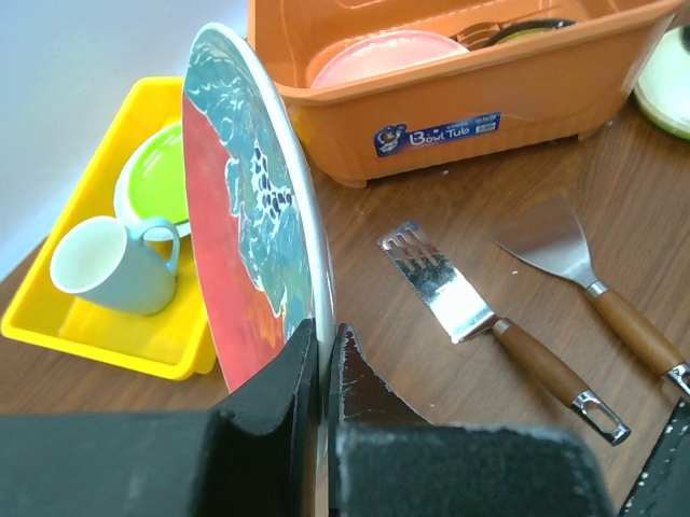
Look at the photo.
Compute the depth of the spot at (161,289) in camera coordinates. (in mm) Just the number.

457

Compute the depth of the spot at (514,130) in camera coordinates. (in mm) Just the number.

411

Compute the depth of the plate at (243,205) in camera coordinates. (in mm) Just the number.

244

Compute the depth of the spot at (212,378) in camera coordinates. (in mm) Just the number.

434

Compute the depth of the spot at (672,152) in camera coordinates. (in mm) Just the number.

427

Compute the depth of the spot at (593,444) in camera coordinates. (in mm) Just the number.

338

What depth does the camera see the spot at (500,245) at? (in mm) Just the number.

425

